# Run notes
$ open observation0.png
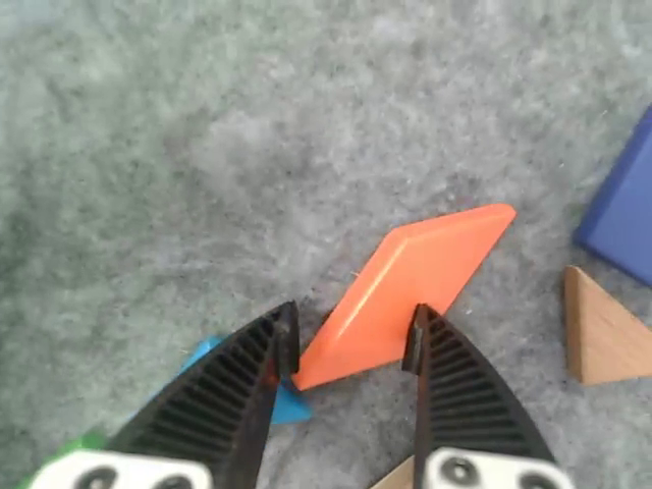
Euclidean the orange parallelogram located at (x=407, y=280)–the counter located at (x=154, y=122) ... 8cm
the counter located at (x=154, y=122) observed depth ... 12cm
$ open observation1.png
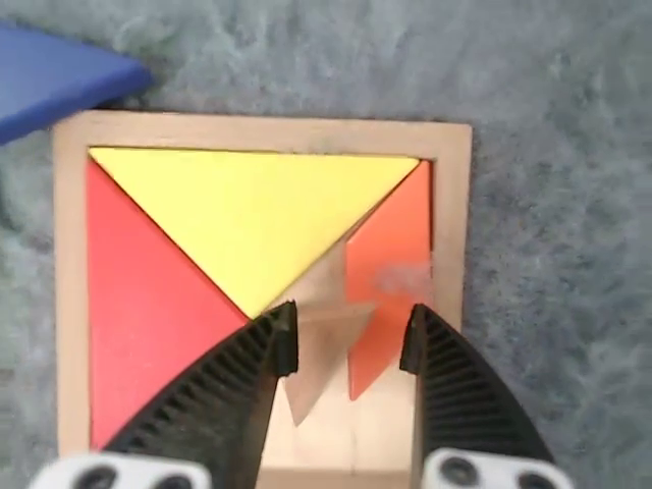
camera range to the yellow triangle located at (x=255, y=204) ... 14cm
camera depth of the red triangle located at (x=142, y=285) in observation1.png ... 14cm
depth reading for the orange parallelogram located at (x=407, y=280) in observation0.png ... 13cm
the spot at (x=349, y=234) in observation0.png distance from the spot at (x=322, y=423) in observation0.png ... 6cm
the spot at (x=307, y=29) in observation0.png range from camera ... 12cm
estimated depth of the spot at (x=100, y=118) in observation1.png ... 14cm
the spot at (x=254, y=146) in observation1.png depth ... 14cm
